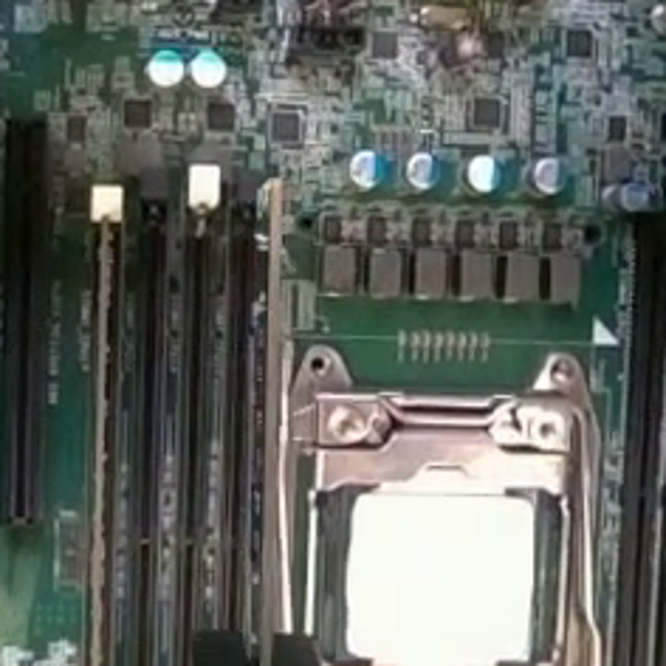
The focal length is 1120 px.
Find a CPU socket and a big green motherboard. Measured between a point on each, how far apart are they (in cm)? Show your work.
CPU socket: pixel (444, 554), depth ≈ 25.2 cm
Big green motherboard: pixel (7, 263), depth ≈ 24.7 cm
Gap across the image ≈ 11.8 cm
Depth gap = 25.2 - 24.7 = 0.5 cm
Straight-line distance = sqrt(gap across the image^2 + depth gap^2) = sqrt(11.8^2 + 0.5^2) = 11.8 cm
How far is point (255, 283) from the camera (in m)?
0.25
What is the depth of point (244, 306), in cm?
25.1
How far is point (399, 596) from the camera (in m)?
0.25
